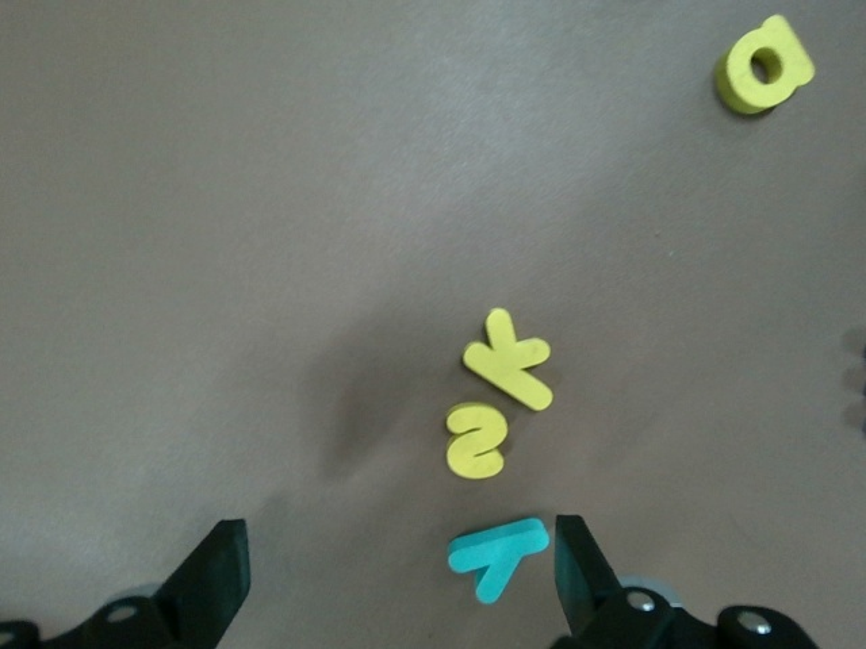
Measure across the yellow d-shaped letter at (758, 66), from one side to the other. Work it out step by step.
Physical size ≈ 2.5 cm
Edges: (738, 38), (783, 101)
Apparent size = √((783 − 738)² + (101 − 38)²) = 77 px
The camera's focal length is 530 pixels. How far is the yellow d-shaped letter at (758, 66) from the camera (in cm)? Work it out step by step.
Depth = focal length × physical size ÷ apparent size = 530 × 2.5 ÷ 77 = 17.2 cm
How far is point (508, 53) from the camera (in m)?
0.169
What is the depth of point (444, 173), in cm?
17.2
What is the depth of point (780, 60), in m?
0.167
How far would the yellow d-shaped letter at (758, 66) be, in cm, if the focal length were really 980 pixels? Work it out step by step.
Depth = focal length × physical size ÷ apparent size = 980 × 2.5 ÷ 77 = 31.8 cm
